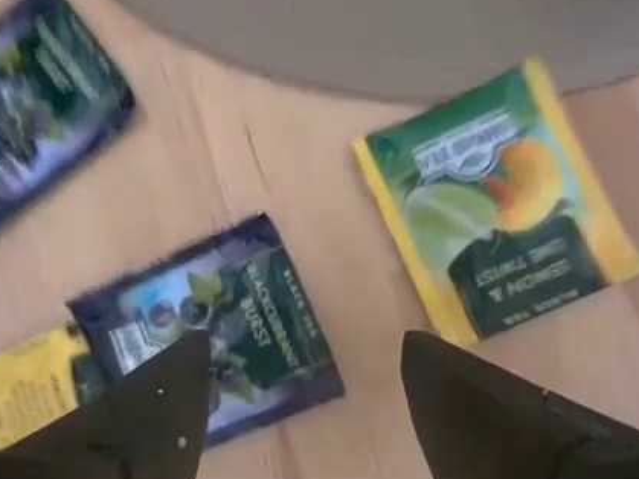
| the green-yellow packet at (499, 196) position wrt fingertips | 6.4 cm right, 2.2 cm up, 6.0 cm forward |
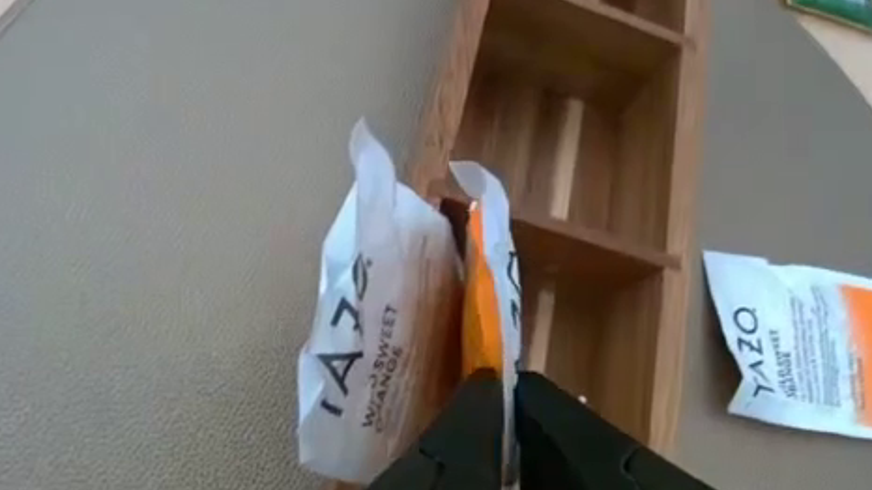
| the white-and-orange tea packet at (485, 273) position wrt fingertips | 0.5 cm left, 2.4 cm up, 0.2 cm forward |
